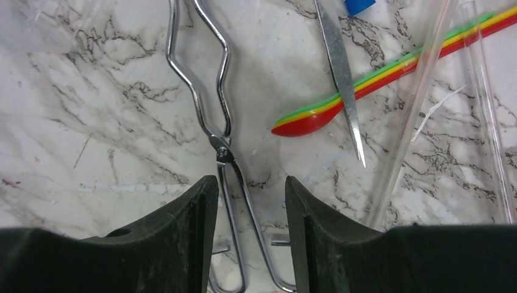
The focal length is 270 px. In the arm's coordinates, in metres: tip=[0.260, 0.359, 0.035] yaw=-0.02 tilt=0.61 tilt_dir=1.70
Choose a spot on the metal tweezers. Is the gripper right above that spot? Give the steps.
Metal tweezers: at (219, 140)
Going straight down, the gripper lands at: (255, 170)
Gap right in the image ≈ -0.019 m
Gap up in the image ≈ 0.021 m
Image right, in the arm's axes = (cos(yaw), sin(yaw)) = (cos(-0.02), sin(-0.02)) = (1.000, -0.020)
Image up, in the arm's axes = (-sin(yaw), cos(yaw)) = (0.020, 1.000)
Move = gap right * image right + gap up * image up = -0.019 * (1.000, -0.020) + 0.021 * (0.020, 1.000) = (-0.019, 0.021) m
New position = tip + move = (0.260, 0.359) + (-0.019, 0.021) = (0.241, 0.380) m
Distance to move = sqrt((-0.019)^2 + 0.021^2) = 0.028 m
Lined up (within 0.02 m)? 0.028 >= 0.02, so no
